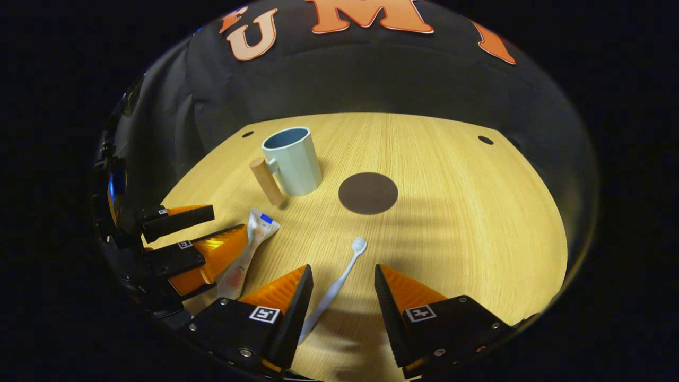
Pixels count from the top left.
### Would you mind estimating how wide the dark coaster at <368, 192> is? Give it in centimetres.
8.5

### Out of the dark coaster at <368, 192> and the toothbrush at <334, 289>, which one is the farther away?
dark coaster

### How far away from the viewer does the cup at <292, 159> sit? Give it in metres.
0.203

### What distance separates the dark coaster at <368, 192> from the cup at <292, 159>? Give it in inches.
4.5

